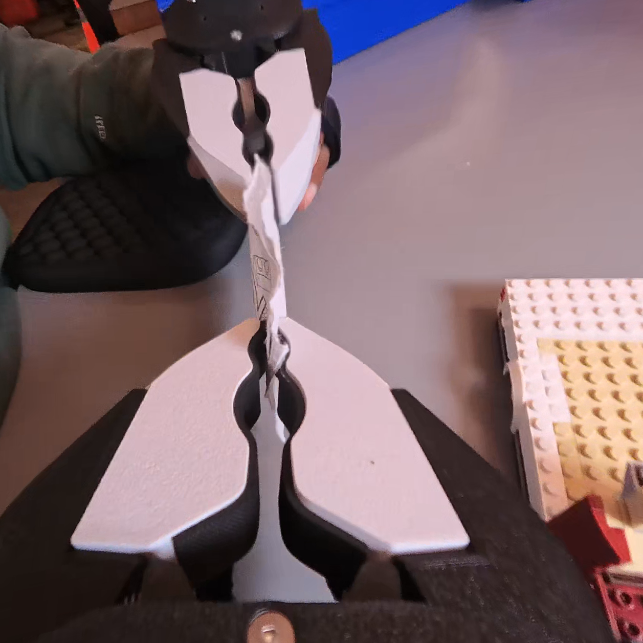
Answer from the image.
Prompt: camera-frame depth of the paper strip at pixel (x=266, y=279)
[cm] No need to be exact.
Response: 13 cm

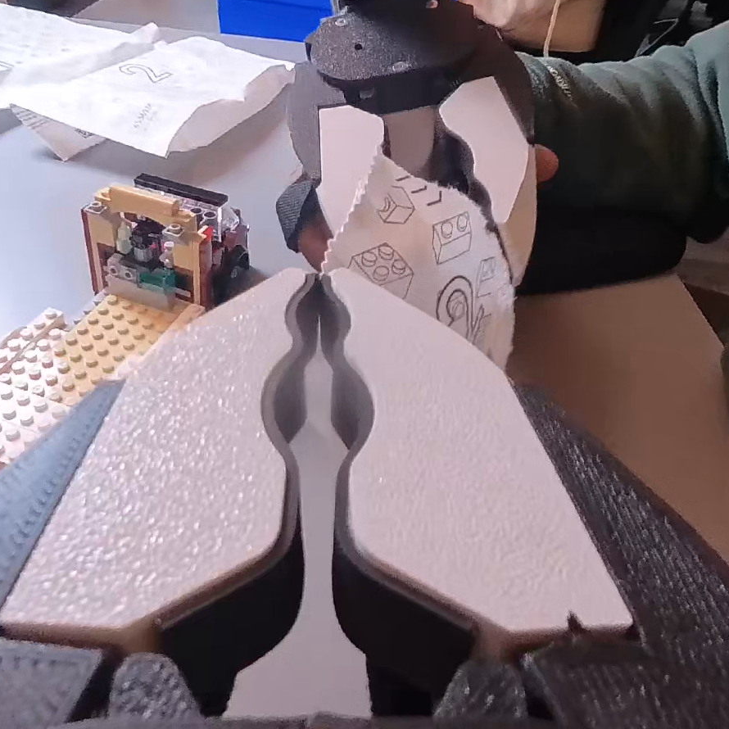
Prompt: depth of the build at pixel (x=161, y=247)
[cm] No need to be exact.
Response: 30 cm

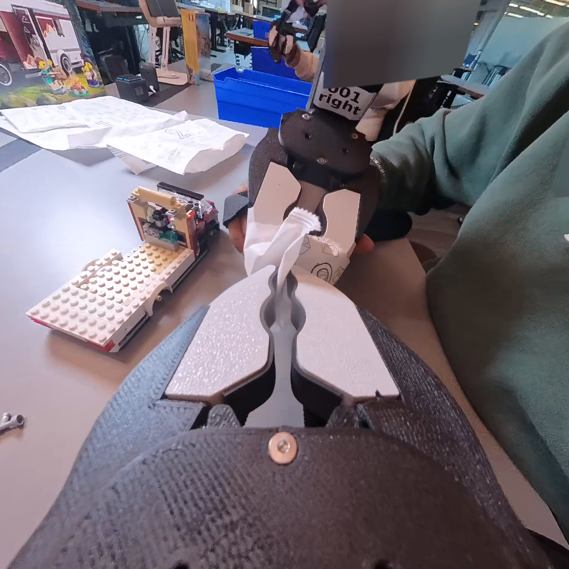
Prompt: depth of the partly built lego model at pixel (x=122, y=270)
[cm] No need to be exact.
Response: 21 cm

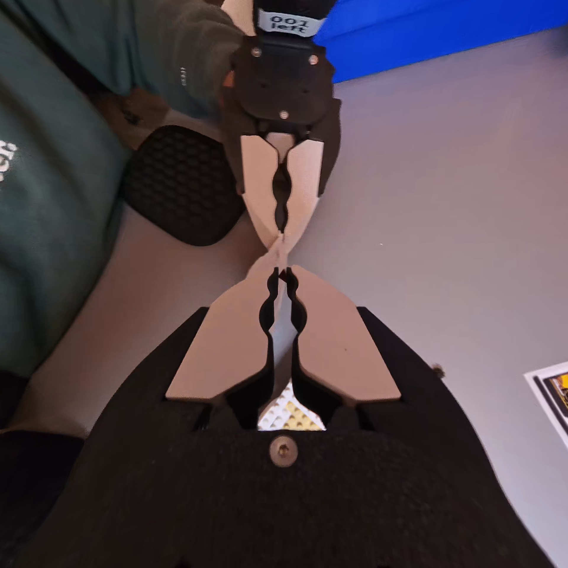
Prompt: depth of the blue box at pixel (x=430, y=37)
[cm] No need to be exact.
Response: 24 cm

